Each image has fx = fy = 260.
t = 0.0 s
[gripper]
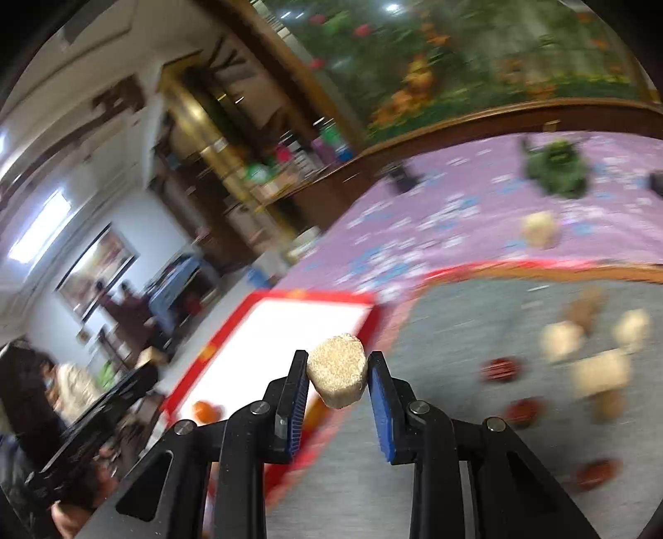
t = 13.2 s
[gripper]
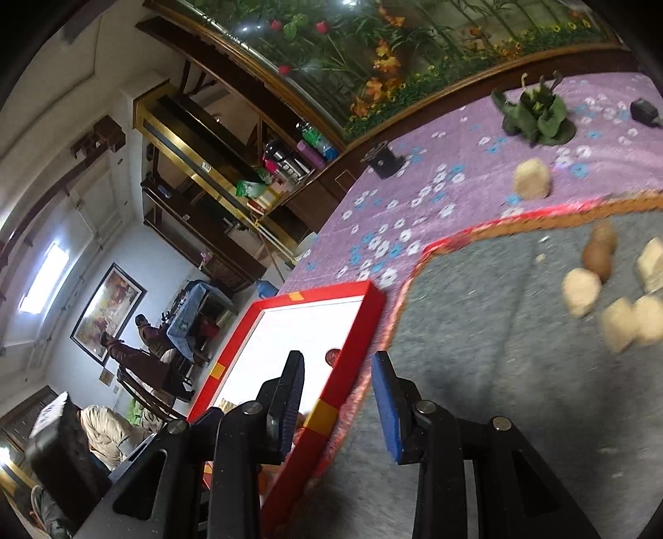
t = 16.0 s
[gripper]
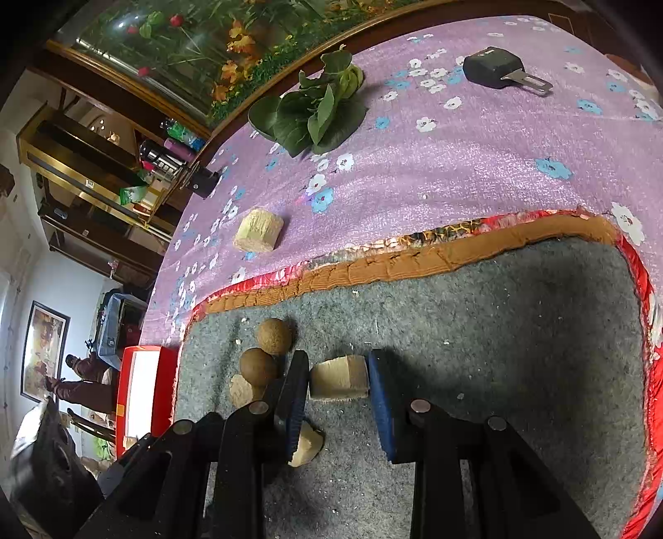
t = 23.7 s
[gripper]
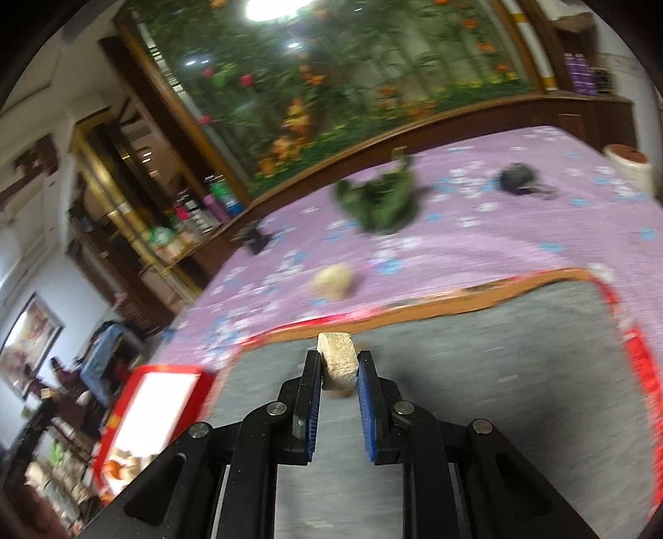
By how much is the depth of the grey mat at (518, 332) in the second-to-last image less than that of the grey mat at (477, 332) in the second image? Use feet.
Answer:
0.2
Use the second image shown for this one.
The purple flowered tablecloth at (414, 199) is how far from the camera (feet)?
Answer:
1.1
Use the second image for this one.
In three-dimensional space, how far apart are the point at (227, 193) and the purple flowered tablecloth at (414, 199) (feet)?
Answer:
7.1
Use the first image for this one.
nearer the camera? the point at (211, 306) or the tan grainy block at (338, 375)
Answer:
tan grainy block at (338, 375)
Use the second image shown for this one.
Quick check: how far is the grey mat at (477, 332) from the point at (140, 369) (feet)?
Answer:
12.1
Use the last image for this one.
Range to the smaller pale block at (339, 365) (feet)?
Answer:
0.4
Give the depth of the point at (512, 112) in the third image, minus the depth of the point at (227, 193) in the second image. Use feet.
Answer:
-6.3
